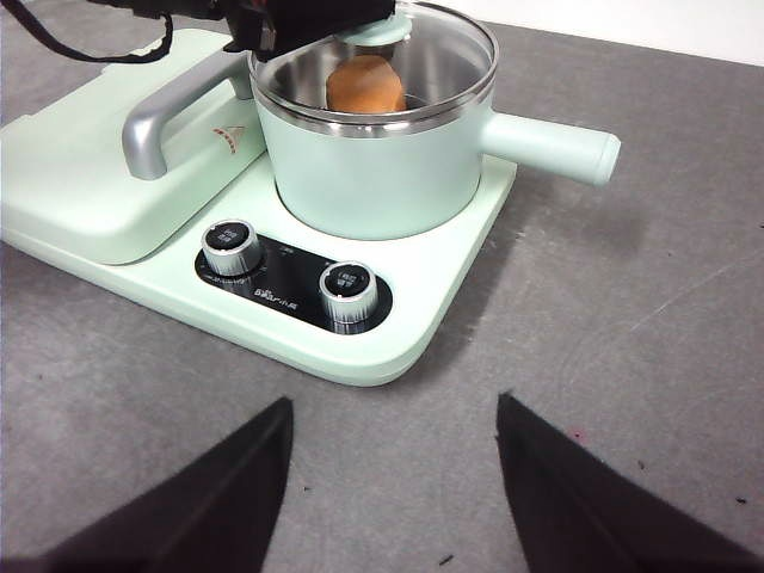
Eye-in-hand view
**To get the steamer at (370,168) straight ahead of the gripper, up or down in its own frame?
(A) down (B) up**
B

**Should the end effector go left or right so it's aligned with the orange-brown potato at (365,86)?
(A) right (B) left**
B

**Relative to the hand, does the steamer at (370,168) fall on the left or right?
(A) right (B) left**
B

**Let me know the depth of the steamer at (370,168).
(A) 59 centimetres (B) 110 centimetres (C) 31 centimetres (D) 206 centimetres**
C

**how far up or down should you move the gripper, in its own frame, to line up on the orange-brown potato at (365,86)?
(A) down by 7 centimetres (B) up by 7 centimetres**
B

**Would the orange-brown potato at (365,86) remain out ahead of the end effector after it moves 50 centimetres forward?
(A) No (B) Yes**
A

